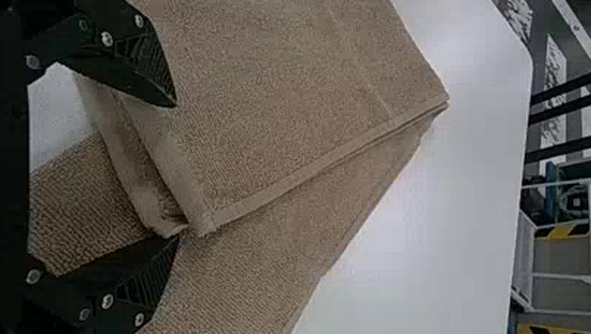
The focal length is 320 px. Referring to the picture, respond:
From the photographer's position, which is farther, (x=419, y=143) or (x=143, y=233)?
(x=419, y=143)

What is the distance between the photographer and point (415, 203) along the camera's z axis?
0.319m

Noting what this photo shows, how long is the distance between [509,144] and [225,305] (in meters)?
0.449

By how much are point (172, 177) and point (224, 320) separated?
0.097 m

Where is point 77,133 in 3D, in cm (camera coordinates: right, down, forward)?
(-13.0, -2.0, 18.8)

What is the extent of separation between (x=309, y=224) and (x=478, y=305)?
0.214 m

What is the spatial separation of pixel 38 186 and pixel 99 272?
0.075 metres

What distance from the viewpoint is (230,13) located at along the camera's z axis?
26.0 centimetres

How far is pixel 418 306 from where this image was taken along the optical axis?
284mm

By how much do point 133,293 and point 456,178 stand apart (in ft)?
1.138

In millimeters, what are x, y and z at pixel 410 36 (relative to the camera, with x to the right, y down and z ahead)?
(137, -156, 378)

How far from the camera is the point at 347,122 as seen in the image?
293 mm

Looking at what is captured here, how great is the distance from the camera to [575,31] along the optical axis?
3817 millimetres

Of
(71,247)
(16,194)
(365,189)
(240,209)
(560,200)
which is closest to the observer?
(16,194)

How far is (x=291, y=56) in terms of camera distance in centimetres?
28.5

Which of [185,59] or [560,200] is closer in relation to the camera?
[185,59]

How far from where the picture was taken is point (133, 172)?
0.635 ft

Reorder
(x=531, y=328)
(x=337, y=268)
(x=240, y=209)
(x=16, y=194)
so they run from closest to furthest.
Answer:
(x=16, y=194) → (x=240, y=209) → (x=337, y=268) → (x=531, y=328)

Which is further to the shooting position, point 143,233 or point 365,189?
point 365,189

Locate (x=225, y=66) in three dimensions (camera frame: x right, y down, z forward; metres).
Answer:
(-0.054, -0.078, 0.247)

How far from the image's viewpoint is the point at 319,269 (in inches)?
9.68

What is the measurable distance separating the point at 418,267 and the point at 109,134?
0.275 meters

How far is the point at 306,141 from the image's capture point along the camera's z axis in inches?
10.40
